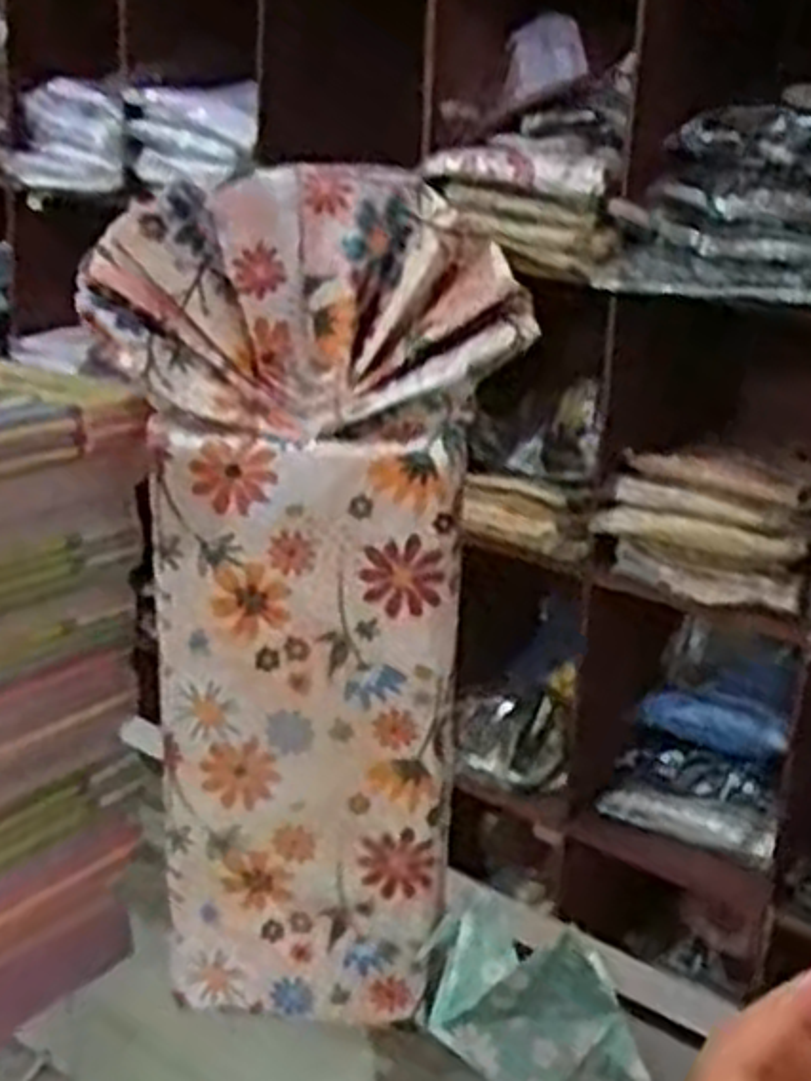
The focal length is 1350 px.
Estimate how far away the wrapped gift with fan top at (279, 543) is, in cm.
47.6
